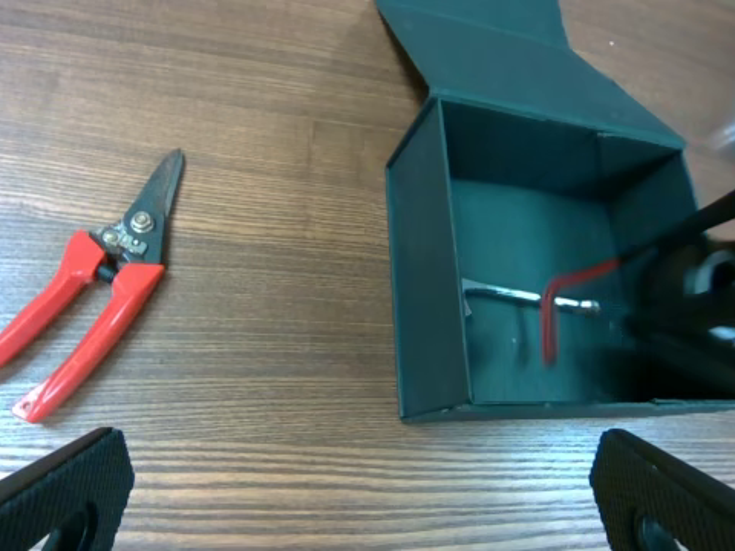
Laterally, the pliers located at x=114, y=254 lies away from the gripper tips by 13.7 cm to the left.
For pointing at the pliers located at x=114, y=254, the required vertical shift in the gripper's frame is down.
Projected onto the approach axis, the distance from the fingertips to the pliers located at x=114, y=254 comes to 17.8 cm.
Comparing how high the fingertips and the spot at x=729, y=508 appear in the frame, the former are higher.
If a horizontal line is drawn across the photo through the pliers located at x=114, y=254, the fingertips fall below it.
